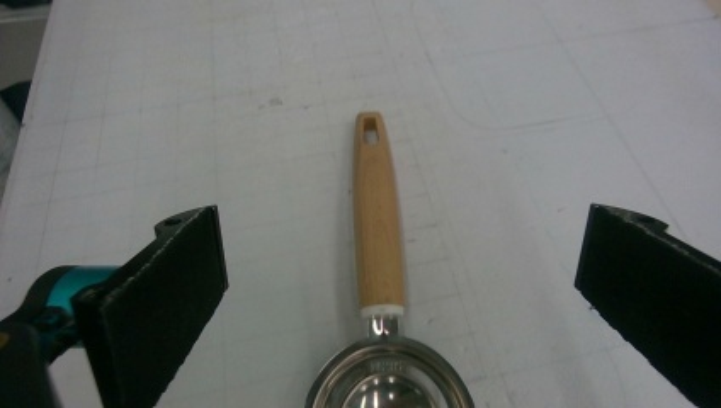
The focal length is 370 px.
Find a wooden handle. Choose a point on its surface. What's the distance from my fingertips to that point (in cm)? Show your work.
Where the fingertips would meet: at (389, 225), depth ≈ 11.2 cm
Wooden handle: at (380, 245), depth ≈ 17.9 cm
Ahead = object depth - fingertip depth = 17.9 - 11.2 = 6.7 cm
Right of the fingertips ≈ 0.1 cm
Down from the fingertips ≈ 1.4 cm
Total distance = sqrt(ahead^2 + right^2 + down^2) = sqrt(6.7^2 + 0.1^2 + 1.4^2) = 6.8 cm
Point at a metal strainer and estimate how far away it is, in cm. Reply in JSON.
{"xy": [388, 371], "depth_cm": 16.3}
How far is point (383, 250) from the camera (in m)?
0.178
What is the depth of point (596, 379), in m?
0.168
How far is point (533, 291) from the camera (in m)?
0.186
